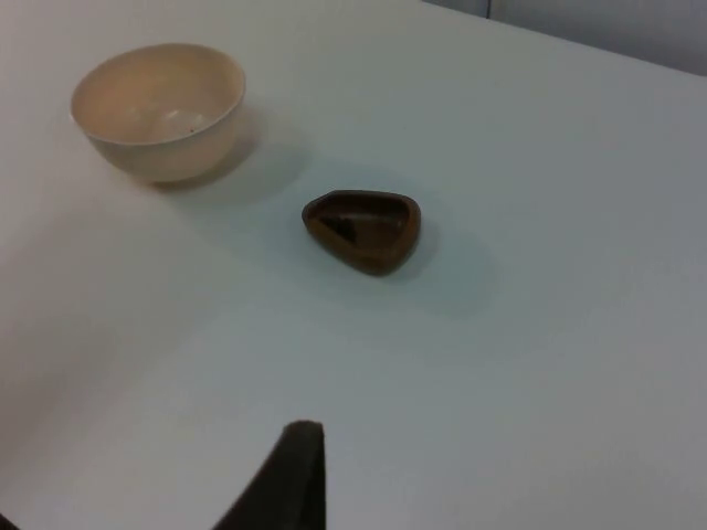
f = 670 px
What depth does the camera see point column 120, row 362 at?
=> 0.471 m
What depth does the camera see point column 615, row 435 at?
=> 0.420 m
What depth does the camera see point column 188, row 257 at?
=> 0.535 m
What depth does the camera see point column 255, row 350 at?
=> 0.473 m
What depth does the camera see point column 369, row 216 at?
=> 0.541 m
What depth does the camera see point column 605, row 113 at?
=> 0.633 m
